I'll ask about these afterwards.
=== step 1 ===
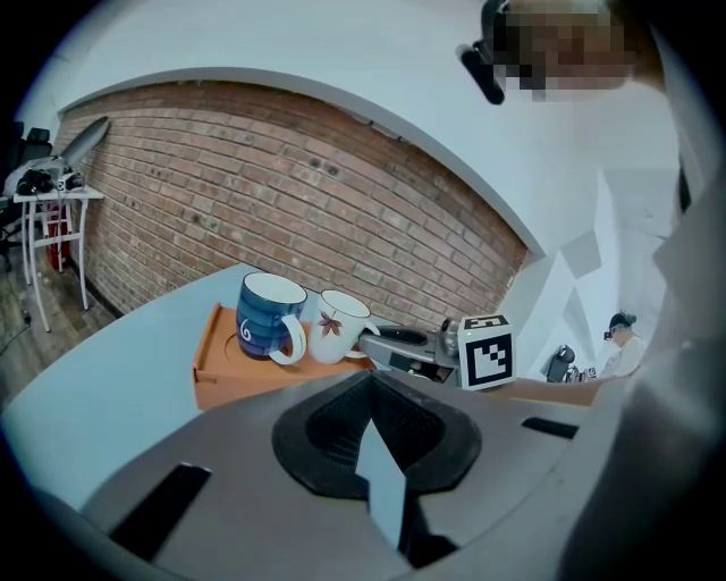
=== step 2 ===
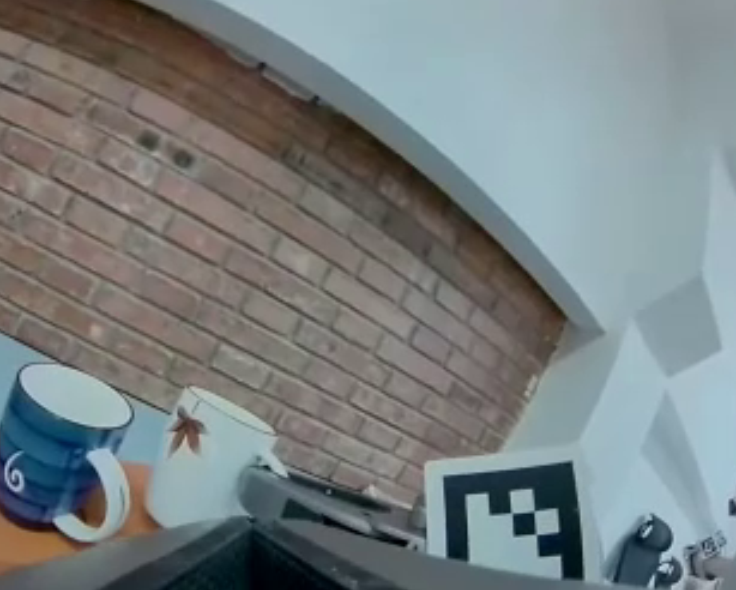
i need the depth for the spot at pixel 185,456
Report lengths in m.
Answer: 0.188
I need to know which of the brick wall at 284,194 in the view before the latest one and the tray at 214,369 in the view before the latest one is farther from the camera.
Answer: brick wall
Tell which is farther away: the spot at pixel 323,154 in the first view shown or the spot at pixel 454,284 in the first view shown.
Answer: spot at pixel 454,284 in the first view shown
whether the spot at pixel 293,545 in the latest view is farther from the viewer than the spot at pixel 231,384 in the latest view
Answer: No.
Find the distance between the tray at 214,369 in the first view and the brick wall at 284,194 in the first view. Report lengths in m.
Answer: 0.581
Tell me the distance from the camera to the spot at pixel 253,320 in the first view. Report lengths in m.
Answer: 0.153
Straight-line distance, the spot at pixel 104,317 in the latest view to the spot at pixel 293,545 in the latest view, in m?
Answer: 0.603
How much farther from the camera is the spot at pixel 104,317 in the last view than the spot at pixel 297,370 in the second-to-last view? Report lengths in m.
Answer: 0.313
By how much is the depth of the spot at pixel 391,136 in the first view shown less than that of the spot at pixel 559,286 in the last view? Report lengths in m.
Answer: 0.381
